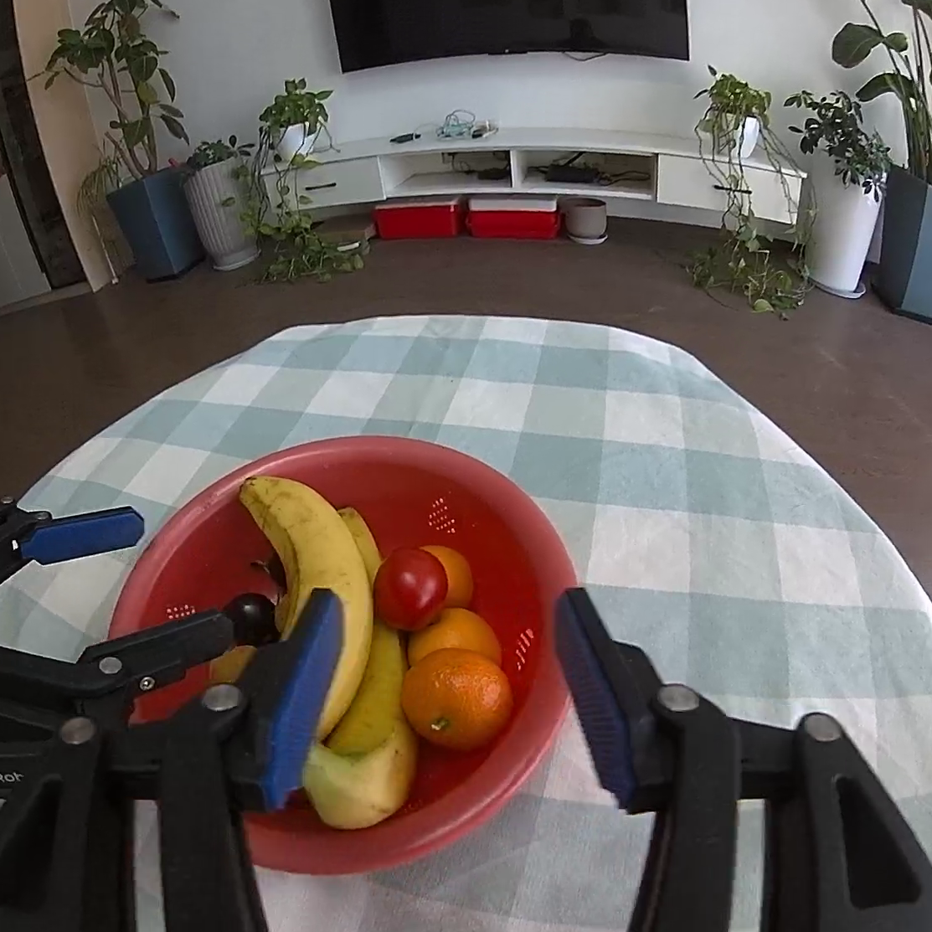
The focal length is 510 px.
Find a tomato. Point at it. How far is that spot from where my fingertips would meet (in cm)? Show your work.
Where the fingertips would meet: at (450, 611), depth ≈ 12.9 cm
Tomato: at (409, 582), depth ≈ 19.1 cm
Forward = object depth − fingertip depth = 19.1 − 12.9 = 6.2 cm
Right of the fingertips ≈ -1.5 cm
Down from the fingertips ≈ 0.6 cm
Straight-line distance = √(forward² + right² + down²) = √(6.2² + (-1.5)² + 0.6²) = 6.4 cm
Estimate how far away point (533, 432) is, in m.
0.327
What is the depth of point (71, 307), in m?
2.274
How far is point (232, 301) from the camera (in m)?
1.785
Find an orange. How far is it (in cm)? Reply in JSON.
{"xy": [455, 695], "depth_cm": 15.6}
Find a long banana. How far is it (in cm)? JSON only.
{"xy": [307, 532], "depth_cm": 20.1}
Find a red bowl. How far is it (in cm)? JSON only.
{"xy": [414, 491], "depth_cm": 24.9}
